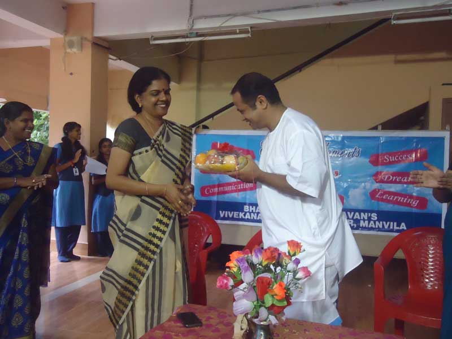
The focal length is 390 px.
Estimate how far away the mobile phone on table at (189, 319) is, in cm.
117.7
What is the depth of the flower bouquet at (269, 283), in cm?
96.7
